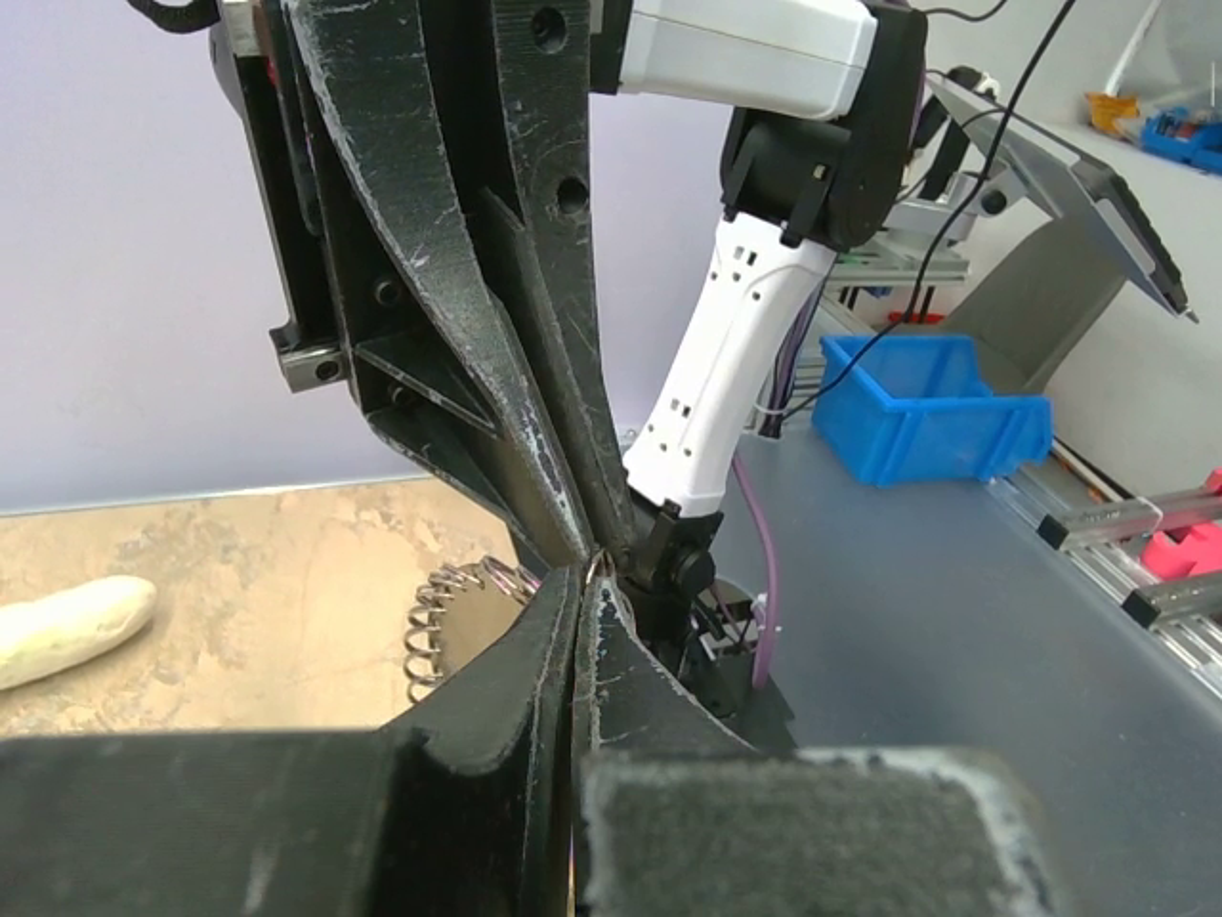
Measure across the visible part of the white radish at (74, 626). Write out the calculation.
True size: about 5.2 cm
Edge pixels: (64, 590), (84, 662)
Size in the image = sqrt((84 - 64)^2 + (662 - 590)^2) = 75 px
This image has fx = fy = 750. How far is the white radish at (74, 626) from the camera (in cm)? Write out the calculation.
Depth = focal length * true size / size in the image = 750 * 5.2 / 75 = 52.0 cm
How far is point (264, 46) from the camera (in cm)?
13.6
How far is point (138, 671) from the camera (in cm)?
52.7
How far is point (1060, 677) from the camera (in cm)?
63.0
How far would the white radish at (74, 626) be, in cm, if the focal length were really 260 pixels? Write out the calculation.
Depth = focal length * true size / size in the image = 260 * 5.2 / 75 = 18.0 cm
